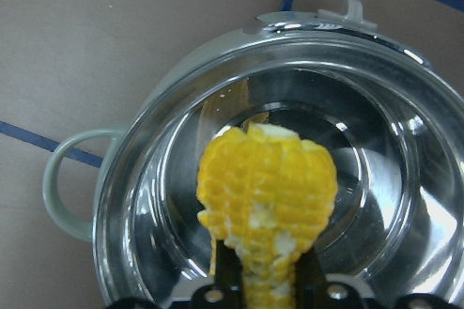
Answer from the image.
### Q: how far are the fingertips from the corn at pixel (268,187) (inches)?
I'd put it at 1.7 in.

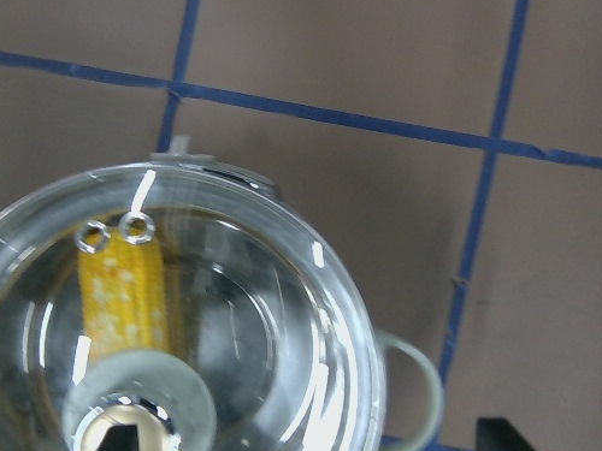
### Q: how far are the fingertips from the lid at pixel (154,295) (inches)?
I'd put it at 7.8 in.

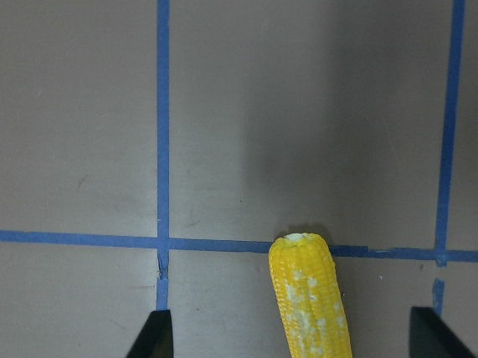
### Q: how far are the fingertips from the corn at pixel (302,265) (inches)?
I'd put it at 5.2 in.

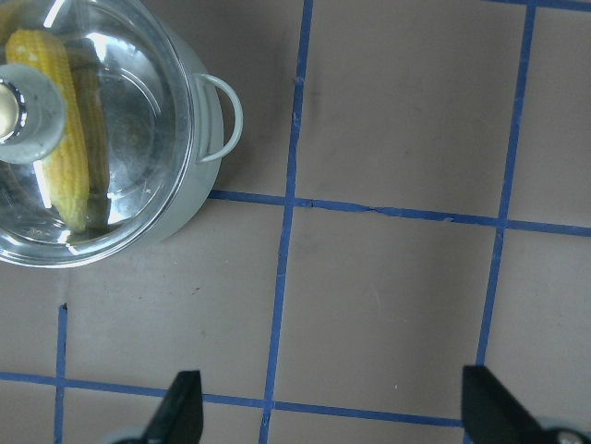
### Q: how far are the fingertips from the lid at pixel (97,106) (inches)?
I'd put it at 14.7 in.

